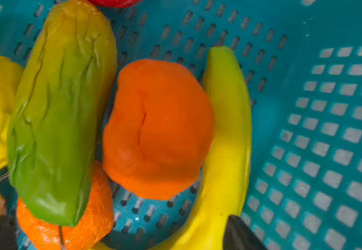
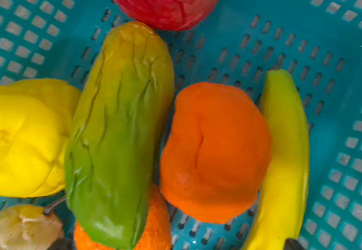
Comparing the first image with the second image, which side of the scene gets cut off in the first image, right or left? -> left
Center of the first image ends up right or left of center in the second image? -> right
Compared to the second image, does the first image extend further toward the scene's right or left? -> right
